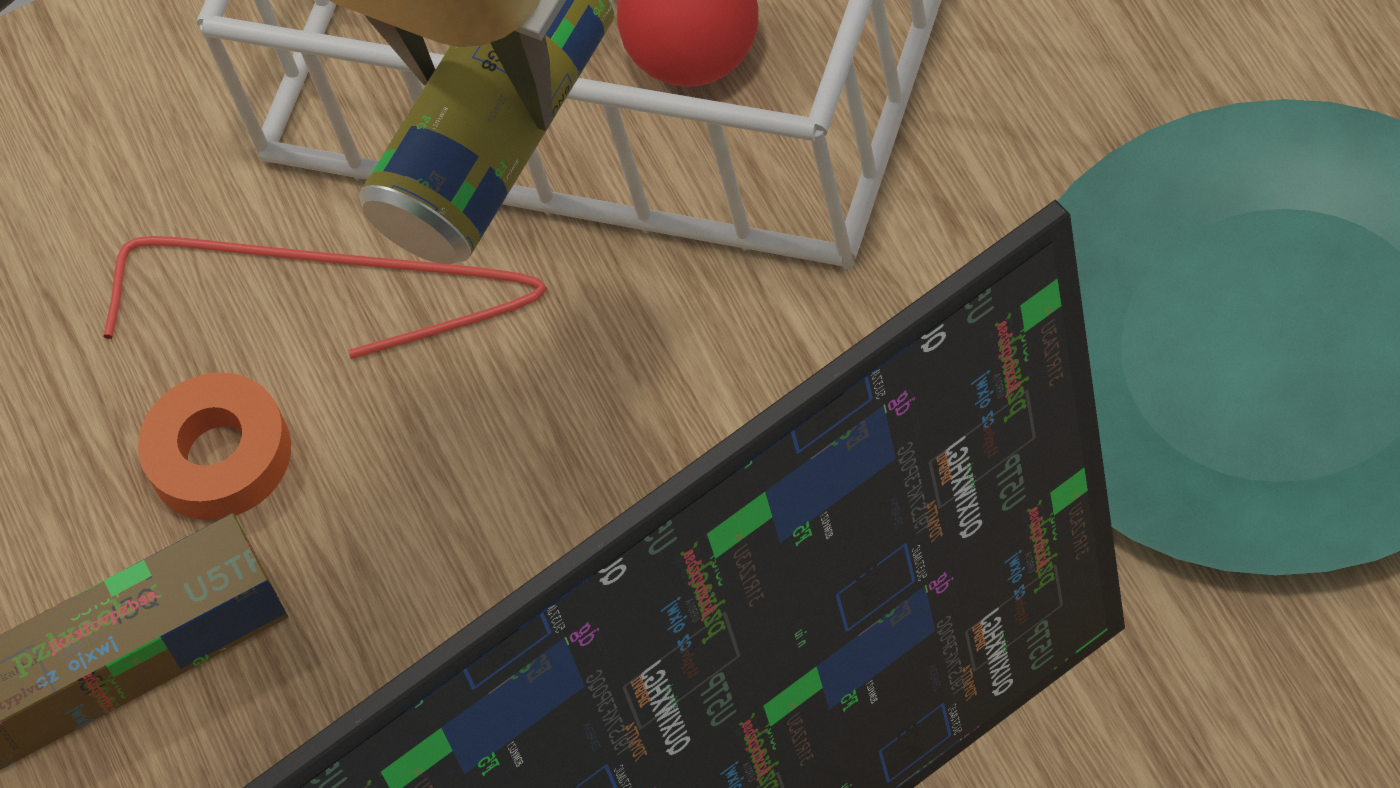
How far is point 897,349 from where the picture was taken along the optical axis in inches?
50.59

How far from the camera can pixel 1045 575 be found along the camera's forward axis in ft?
4.858

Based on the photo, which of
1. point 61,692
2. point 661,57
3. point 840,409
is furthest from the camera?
point 661,57

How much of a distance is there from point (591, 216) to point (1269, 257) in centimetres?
32.9

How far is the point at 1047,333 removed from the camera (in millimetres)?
1343

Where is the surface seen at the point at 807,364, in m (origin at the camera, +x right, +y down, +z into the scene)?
(0.051, -0.014, 1.803)

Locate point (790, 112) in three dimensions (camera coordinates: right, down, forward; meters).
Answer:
(0.045, -0.139, 1.877)

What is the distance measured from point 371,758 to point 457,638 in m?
0.050

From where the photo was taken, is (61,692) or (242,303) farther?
(242,303)

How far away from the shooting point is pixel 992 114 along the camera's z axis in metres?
1.858

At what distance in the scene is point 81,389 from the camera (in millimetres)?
1860

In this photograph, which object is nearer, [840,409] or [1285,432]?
[840,409]

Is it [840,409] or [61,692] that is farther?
[61,692]

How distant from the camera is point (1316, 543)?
5.571 ft

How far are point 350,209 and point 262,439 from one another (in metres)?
0.144

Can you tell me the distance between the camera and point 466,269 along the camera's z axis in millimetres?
1855

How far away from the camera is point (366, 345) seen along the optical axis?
1842mm

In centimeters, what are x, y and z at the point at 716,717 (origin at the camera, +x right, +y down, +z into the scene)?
(0.6, 11.9, 139.0)

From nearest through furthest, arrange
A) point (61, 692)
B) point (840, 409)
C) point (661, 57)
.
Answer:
point (840, 409)
point (61, 692)
point (661, 57)

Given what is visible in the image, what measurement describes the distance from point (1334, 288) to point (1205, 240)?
0.217 feet

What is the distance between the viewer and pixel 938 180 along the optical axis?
1.843 meters

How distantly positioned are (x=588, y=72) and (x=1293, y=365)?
393mm

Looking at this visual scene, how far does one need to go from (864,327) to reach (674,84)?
6.55 inches
